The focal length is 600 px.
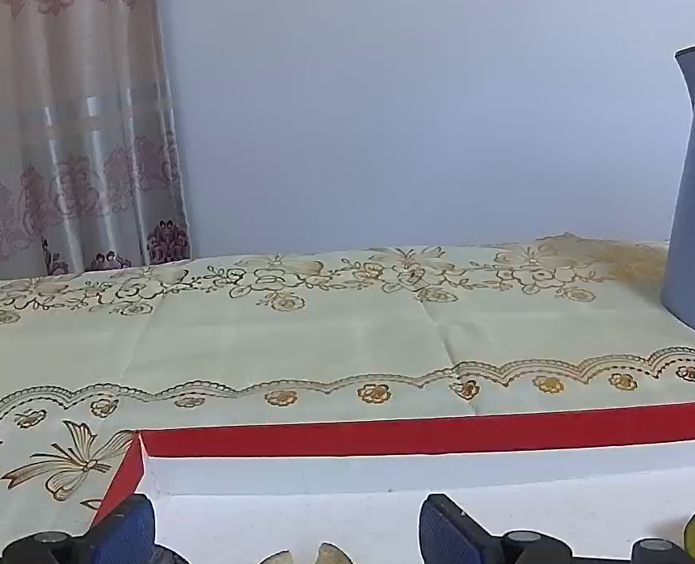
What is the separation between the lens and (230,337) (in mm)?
406

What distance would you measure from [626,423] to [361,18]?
952 millimetres

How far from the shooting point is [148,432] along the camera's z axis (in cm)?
24.6

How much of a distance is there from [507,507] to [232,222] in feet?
3.553

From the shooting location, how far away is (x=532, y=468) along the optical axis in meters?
0.251

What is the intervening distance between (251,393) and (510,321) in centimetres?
19.6

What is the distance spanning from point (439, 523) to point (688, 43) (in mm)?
1016

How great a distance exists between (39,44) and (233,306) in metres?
0.796

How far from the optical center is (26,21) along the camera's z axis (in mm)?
885

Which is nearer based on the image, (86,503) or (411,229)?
(86,503)

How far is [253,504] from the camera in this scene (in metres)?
0.244

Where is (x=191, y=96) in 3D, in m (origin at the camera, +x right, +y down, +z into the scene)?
(-0.312, -0.390, 1.185)

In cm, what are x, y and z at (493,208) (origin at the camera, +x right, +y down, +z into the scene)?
(26.6, -13.7, 108.0)

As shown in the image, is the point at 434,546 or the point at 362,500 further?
the point at 362,500

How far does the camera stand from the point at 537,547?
94 mm

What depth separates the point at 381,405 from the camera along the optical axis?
0.322 meters

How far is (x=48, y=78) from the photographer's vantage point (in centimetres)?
97.0

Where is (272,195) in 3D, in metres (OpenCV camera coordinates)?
(-0.148, -0.176, 1.204)

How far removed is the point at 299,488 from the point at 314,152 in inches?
37.82

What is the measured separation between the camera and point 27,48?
0.895 m

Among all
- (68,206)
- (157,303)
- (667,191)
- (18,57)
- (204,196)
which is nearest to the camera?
(157,303)

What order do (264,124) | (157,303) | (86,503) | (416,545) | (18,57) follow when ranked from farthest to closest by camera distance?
(264,124), (18,57), (157,303), (86,503), (416,545)

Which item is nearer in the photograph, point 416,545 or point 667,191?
point 416,545
